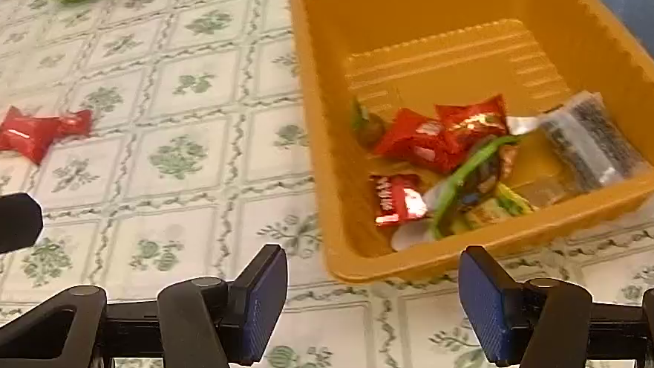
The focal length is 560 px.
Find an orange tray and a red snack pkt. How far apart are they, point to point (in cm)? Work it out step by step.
Orange tray: pixel (471, 24), depth ≈ 46.7 cm
Red snack pkt: pixel (413, 138), depth ≈ 35.4 cm
Difference across the image ≈ 11.1 cm
Depth difference = 46.7 − 35.4 = 11.3 cm
Distance = √(difference across the image² + depth difference²) = √(11.1² + 11.3²) = 15.8 cm
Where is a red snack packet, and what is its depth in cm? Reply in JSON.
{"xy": [401, 199], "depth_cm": 33.2}
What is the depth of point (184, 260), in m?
0.347
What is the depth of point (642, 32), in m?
0.971
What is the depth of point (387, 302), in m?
0.306
